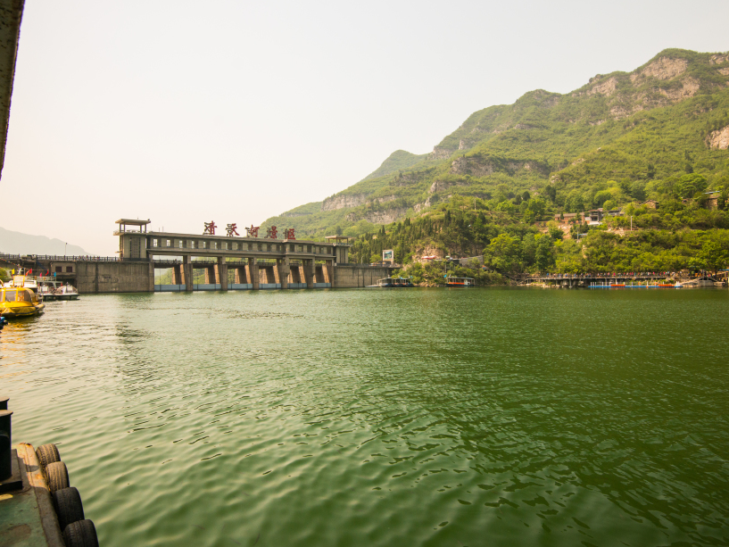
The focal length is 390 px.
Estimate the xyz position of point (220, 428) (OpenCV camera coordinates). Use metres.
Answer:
(-4.20, 4.56, 11.60)

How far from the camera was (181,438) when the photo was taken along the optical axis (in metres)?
10.9

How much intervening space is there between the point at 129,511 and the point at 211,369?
12127 millimetres

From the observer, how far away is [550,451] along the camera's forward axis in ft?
32.8

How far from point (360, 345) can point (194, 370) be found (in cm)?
1055

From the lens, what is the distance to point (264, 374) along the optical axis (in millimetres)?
18280

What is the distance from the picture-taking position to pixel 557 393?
14827 mm

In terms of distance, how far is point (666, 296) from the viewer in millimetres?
73532

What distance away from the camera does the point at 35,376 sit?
1749 cm

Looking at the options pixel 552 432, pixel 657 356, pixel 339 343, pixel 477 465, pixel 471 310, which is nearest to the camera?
pixel 477 465

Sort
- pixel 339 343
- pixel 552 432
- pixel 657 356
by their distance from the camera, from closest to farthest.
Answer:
1. pixel 552 432
2. pixel 657 356
3. pixel 339 343

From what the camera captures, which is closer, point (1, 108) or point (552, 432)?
point (1, 108)

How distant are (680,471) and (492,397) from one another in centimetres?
624

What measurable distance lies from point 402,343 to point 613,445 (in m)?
17.3

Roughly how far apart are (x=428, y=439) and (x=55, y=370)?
704 inches

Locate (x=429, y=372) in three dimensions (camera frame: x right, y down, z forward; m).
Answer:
(3.13, 4.73, 18.60)

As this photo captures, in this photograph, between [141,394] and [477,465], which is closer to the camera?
[477,465]

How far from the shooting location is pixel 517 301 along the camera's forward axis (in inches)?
2709

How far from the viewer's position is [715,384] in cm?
1572

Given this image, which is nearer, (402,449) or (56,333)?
(402,449)

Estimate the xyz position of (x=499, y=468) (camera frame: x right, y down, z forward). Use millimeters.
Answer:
(3182, 4599, 9142)

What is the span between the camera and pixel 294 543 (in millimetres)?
6436

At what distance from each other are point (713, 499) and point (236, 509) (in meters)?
9.39
